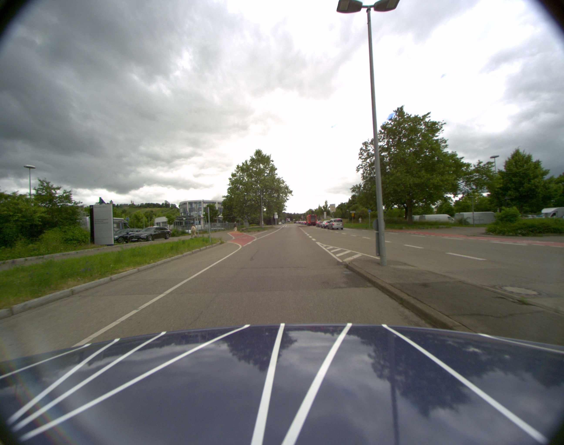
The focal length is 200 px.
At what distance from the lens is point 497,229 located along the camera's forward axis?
15.1 metres

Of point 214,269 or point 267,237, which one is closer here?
point 214,269

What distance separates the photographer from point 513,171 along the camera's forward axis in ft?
89.4

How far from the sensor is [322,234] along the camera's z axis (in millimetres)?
24007

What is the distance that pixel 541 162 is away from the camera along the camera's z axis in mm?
25820

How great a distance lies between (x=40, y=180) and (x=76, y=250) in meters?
5.17

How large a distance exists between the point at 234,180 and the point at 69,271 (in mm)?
40322

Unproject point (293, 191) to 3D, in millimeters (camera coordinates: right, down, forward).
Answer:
(2703, -8366, 49348)

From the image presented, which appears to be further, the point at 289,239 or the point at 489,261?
the point at 289,239

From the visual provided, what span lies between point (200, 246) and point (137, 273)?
6.61 m

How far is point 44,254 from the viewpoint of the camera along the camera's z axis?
398 inches

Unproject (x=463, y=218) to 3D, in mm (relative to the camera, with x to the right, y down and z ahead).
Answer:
(27493, -948, 30123)

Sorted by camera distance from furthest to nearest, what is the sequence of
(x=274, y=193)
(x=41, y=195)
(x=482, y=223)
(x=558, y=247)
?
1. (x=274, y=193)
2. (x=482, y=223)
3. (x=41, y=195)
4. (x=558, y=247)

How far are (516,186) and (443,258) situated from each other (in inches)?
1269

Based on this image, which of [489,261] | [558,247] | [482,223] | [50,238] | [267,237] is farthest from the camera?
[482,223]

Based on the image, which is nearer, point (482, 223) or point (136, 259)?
point (136, 259)

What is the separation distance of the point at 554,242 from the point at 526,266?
8915 millimetres

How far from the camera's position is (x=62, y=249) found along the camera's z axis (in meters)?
11.2

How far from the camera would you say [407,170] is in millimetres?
26308

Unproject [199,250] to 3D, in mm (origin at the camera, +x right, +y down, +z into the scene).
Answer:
(-5112, 1569, 12084)

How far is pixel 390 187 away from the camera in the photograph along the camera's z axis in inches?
1081

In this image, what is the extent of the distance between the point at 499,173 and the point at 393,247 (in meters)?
31.1

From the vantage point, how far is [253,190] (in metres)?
40.2
